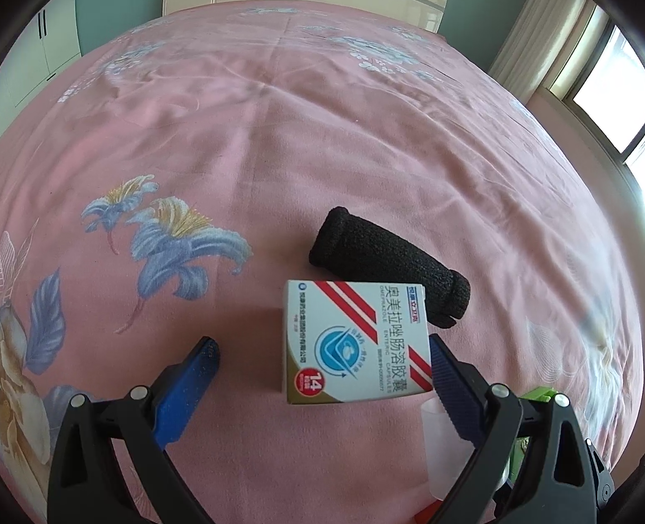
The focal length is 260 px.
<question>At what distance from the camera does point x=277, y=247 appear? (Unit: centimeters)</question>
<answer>13.6cm</answer>
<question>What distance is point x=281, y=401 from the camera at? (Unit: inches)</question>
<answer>4.1in</answer>
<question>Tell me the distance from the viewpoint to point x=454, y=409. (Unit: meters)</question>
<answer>0.070m</answer>
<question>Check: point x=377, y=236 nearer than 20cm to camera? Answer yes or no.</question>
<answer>yes</answer>
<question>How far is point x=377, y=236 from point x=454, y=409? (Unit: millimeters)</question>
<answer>87mm</answer>
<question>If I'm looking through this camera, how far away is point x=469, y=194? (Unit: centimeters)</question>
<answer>20.0cm</answer>
